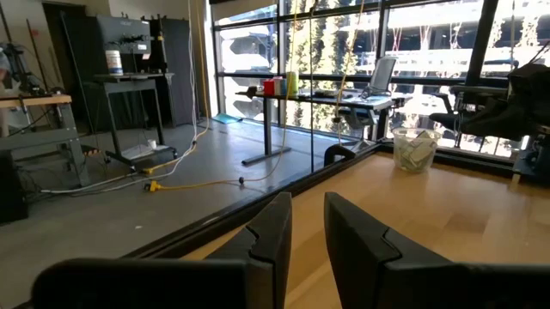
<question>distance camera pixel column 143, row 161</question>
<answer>Pixel column 143, row 161 lies at roughly 2.87 m from the camera.</answer>
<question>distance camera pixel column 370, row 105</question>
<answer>Pixel column 370, row 105 lies at roughly 2.07 m from the camera.</answer>
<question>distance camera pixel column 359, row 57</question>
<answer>Pixel column 359, row 57 lies at roughly 3.14 m from the camera.</answer>
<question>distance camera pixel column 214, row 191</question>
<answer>Pixel column 214, row 191 lies at roughly 2.41 m from the camera.</answer>
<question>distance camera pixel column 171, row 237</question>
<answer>Pixel column 171, row 237 lies at roughly 0.39 m from the camera.</answer>
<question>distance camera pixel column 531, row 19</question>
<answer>Pixel column 531, row 19 lies at roughly 1.80 m from the camera.</answer>
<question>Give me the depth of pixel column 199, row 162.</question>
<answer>The range from the camera to pixel column 199, row 162 is 3.07 m.</answer>
